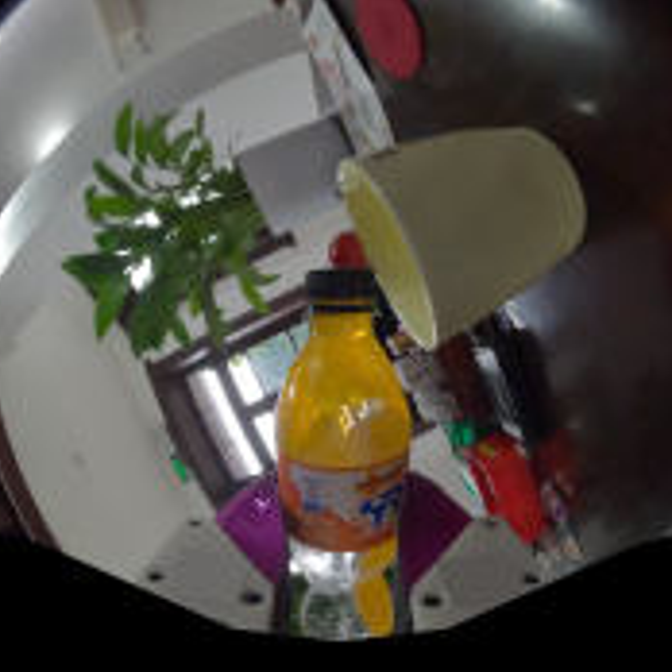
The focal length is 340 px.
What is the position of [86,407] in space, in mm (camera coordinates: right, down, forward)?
(-2380, 683, 2502)

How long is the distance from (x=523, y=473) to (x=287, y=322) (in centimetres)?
350.1

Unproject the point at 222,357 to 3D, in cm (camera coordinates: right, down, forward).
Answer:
(-132.5, 24.7, 377.2)

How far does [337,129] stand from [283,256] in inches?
118.20

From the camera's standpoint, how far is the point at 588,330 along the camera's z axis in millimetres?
150

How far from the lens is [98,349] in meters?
3.03

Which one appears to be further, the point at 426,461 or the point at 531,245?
the point at 426,461

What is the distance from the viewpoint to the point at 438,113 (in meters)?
0.19

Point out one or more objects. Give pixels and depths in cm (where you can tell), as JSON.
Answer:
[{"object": "green leafy plant", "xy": [160, 233], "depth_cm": 52.4}, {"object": "orange drink bottle", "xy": [345, 419]}, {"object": "pale yellow cup", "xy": [465, 214], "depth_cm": 10.6}]

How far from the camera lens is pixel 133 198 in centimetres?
44.5

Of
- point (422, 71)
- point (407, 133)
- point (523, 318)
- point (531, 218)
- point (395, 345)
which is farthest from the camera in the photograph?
point (395, 345)

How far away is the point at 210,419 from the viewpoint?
12.426 ft

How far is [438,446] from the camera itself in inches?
128.71

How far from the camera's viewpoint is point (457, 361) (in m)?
0.37

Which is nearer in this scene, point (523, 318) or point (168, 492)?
point (523, 318)

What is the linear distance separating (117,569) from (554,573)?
304.0 cm

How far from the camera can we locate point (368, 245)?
0.606ft

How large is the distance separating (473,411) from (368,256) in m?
0.27
